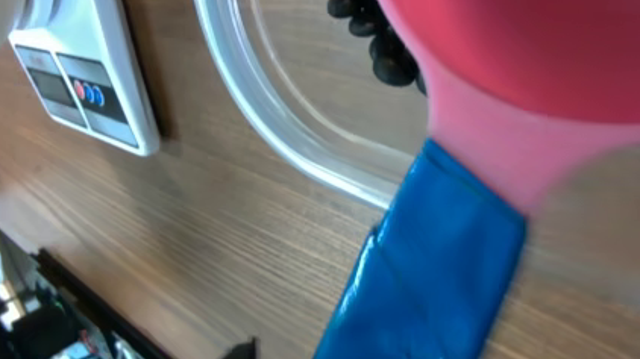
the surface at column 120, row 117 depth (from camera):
29.7 cm
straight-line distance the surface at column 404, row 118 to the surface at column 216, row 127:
12.5 cm
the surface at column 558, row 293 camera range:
16.0 cm
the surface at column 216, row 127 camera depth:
26.7 cm
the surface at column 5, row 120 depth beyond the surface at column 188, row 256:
20.1 cm
